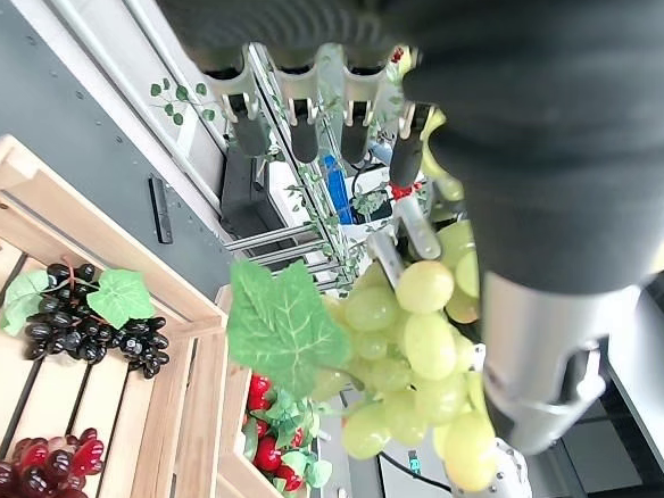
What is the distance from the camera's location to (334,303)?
185 millimetres

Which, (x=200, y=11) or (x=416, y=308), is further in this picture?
(x=416, y=308)

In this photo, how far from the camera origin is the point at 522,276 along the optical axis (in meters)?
0.07

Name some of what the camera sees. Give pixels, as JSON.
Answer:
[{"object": "grapes", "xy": [416, 337]}]

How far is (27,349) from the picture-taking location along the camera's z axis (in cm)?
34.2

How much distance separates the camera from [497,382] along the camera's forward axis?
0.09 m

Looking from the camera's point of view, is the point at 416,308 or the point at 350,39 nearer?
the point at 350,39

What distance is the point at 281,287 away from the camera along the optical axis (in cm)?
18.9

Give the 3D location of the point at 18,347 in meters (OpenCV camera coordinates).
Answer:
(-0.296, 0.093, 0.336)

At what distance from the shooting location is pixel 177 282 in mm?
452

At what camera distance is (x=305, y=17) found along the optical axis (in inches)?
2.73

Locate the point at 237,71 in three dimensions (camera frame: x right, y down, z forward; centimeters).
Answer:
(-3.2, -5.9, 12.2)

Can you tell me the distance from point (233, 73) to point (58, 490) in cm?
32.2

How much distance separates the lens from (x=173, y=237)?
724 millimetres

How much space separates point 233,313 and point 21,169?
0.859ft

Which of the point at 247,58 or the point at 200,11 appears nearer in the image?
the point at 200,11

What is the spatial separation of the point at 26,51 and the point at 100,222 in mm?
330

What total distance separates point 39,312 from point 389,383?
0.37 meters
